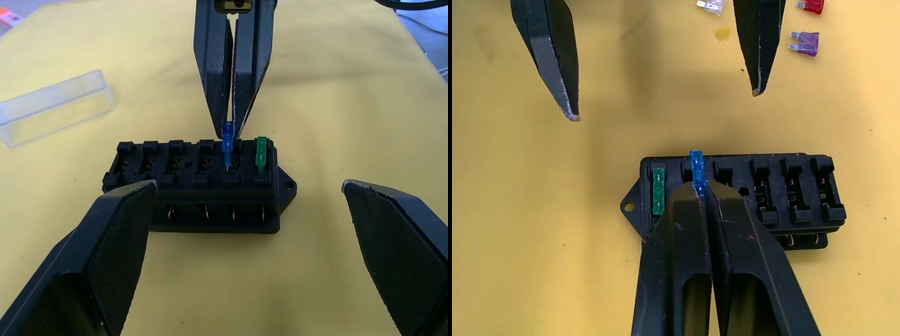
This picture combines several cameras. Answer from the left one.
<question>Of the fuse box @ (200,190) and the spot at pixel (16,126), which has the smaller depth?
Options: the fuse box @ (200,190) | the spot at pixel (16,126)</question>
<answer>the fuse box @ (200,190)</answer>
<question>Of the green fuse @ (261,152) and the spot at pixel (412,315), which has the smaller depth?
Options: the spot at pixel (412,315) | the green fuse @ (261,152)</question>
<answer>the spot at pixel (412,315)</answer>
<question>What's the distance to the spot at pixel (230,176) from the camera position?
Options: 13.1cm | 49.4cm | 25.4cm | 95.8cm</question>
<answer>13.1cm</answer>
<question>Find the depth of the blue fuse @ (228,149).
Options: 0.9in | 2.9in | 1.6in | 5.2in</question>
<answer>5.2in</answer>
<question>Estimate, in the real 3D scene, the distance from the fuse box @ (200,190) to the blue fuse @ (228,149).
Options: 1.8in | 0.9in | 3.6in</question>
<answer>0.9in</answer>
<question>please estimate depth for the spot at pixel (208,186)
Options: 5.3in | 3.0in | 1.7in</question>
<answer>5.3in</answer>
